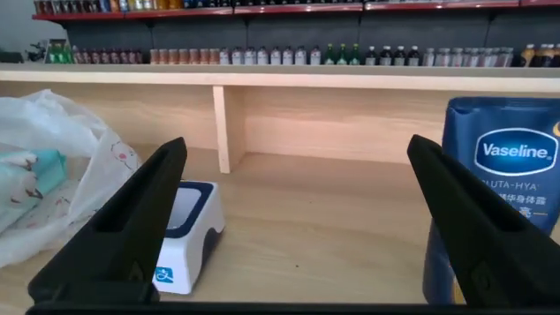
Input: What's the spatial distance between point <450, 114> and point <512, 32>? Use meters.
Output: 2.07 metres
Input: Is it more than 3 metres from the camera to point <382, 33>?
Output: no
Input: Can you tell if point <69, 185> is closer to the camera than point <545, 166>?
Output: no
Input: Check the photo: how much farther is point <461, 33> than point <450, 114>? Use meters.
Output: 1.54 metres
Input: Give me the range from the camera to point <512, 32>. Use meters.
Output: 1.69 metres
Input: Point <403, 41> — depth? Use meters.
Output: 1.83 metres
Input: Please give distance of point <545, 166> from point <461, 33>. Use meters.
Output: 1.95 metres
